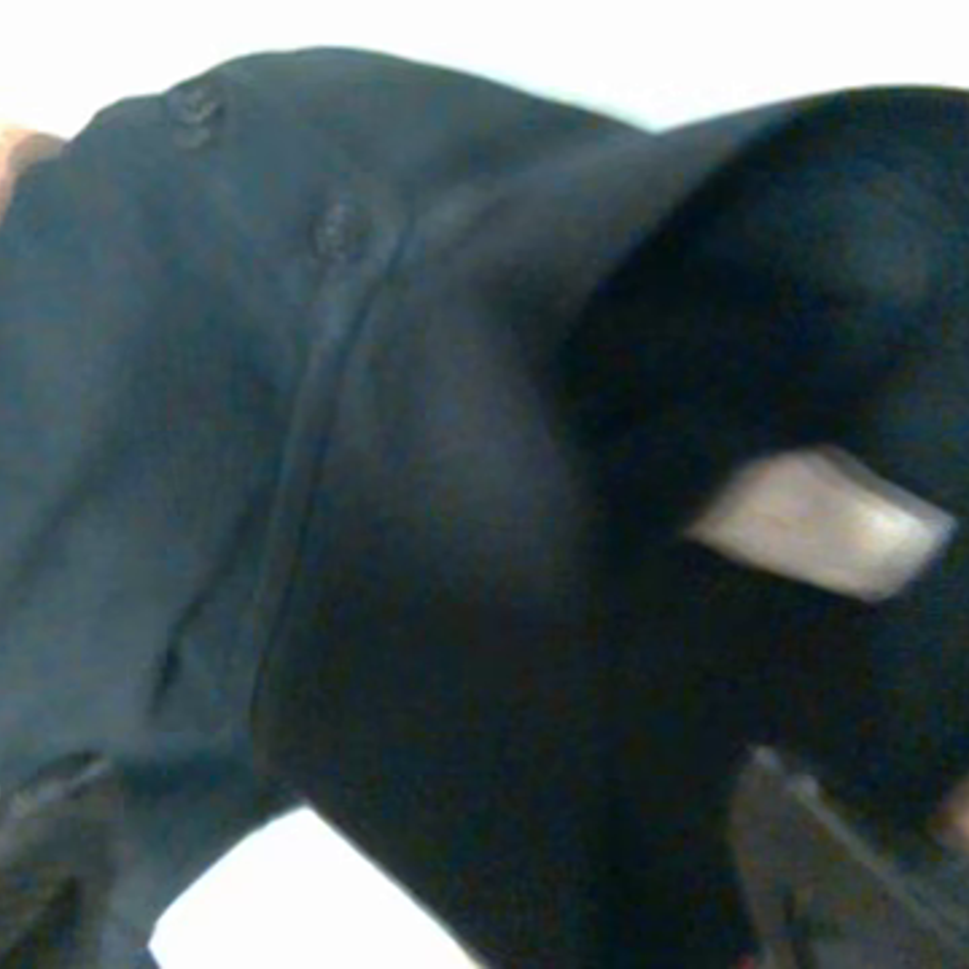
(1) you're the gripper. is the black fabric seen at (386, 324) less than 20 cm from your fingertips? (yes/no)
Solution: yes
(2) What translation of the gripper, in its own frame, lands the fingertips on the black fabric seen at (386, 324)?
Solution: 0.8 cm left, 2.7 cm up, 8.9 cm forward
